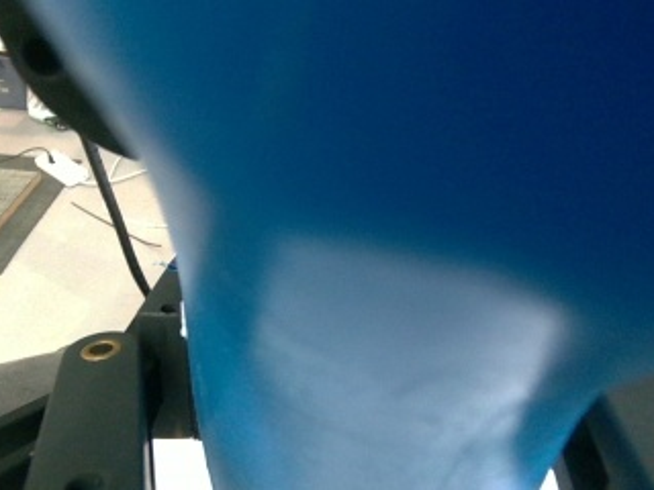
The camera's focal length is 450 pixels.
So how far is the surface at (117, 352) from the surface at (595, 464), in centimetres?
7.5

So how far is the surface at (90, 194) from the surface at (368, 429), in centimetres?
168.5

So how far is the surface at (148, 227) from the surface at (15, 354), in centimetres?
52.9

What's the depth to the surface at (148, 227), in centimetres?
139.3

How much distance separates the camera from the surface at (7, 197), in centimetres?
141.4

